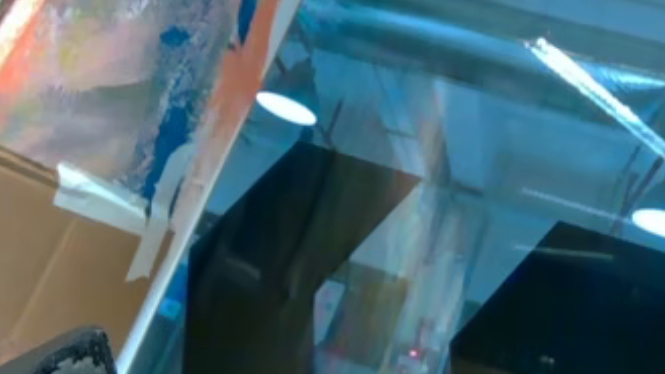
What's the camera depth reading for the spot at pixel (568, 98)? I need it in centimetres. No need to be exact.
98 centimeters
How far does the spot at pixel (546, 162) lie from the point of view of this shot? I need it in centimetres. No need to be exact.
96 centimeters
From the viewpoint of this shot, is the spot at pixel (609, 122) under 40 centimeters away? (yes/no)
no
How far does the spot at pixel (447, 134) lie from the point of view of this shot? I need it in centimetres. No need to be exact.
100 centimeters
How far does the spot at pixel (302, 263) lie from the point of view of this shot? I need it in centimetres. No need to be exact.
99 centimeters
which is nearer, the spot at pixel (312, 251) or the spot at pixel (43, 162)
the spot at pixel (43, 162)
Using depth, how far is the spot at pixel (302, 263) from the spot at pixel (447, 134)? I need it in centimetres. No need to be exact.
29 centimeters
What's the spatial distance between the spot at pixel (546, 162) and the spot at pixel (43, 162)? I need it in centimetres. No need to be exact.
66 centimeters
